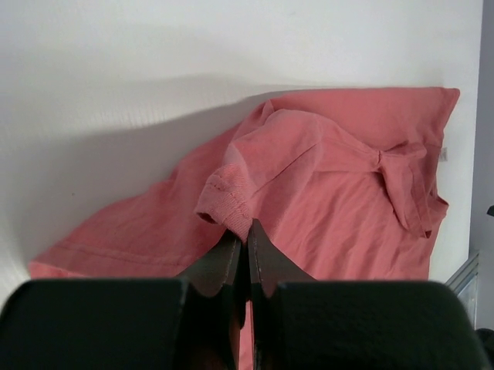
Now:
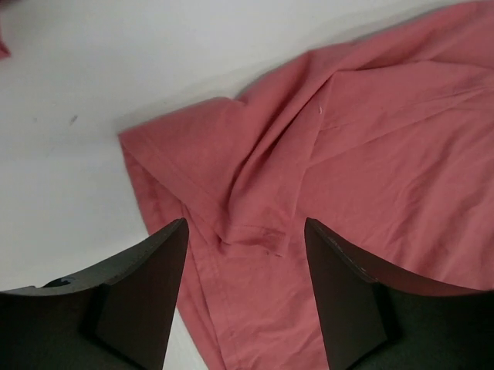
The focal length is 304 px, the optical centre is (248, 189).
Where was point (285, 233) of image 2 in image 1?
hidden
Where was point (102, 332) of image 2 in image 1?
on the gripper
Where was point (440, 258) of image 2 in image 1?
hidden
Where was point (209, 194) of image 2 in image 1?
hidden
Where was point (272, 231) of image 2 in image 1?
hidden
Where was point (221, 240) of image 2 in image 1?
hidden
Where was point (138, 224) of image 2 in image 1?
hidden
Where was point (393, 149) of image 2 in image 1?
[295, 209]
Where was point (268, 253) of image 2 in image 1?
hidden
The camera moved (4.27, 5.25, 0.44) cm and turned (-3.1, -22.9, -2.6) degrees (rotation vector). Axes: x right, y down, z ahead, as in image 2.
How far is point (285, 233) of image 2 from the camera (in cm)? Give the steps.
In image 1: hidden, so can't triangulate
Depth by eye: about 28.9 cm
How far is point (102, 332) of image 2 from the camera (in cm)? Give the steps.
In image 1: it moves with the camera, so can't triangulate
Depth by eye: about 6.5 cm
